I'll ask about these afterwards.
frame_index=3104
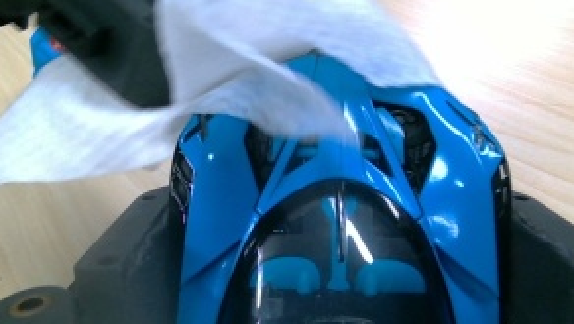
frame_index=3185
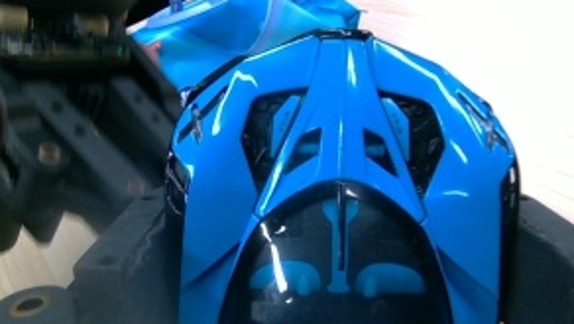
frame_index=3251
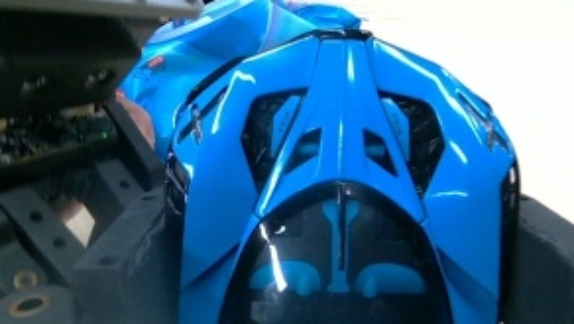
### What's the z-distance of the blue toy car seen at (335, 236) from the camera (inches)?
Roughly 2.8 inches.

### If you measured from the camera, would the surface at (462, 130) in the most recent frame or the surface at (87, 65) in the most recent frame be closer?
The surface at (462, 130) in the most recent frame.

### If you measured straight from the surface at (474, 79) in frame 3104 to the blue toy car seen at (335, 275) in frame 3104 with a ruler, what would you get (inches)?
Roughly 10.5 inches.

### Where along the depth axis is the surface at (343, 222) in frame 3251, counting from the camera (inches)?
Roughly 2.8 inches.

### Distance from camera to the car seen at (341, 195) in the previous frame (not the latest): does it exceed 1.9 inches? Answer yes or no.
Yes.

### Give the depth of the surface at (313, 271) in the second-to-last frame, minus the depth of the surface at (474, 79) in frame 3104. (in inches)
-8.8 inches.

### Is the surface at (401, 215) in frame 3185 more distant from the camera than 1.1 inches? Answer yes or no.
Yes.

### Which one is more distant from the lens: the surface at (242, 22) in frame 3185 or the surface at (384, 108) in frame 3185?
The surface at (242, 22) in frame 3185.

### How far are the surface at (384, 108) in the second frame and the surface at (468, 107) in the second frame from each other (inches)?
Roughly 0.6 inches.

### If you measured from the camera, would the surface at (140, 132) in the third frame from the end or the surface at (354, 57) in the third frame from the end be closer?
The surface at (354, 57) in the third frame from the end.

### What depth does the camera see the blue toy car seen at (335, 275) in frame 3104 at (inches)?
Roughly 2.7 inches.

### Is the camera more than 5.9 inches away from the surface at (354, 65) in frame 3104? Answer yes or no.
No.

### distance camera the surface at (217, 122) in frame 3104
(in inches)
Roughly 3.0 inches.

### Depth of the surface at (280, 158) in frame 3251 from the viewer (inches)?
Roughly 2.9 inches.

